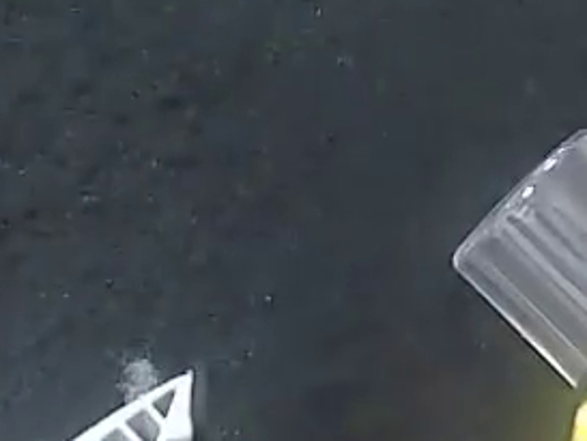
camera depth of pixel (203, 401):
19 cm
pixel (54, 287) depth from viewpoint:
20 cm
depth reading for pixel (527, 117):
25 cm
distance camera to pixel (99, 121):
22 cm
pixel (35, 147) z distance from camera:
21 cm
